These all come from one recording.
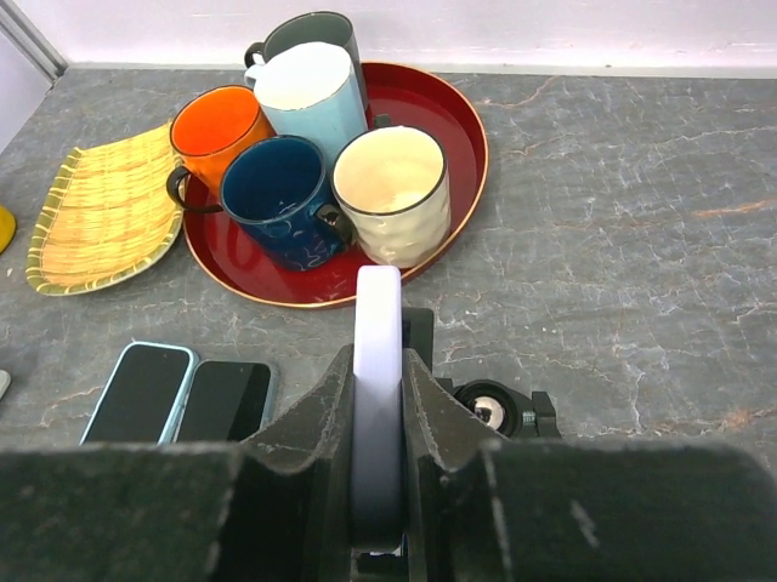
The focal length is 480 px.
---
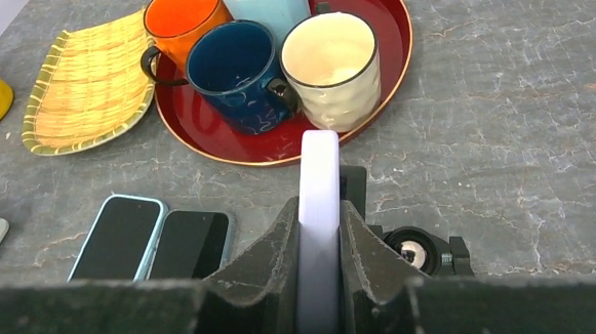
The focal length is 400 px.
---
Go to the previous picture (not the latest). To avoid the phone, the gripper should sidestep right.
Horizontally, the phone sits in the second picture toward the left.
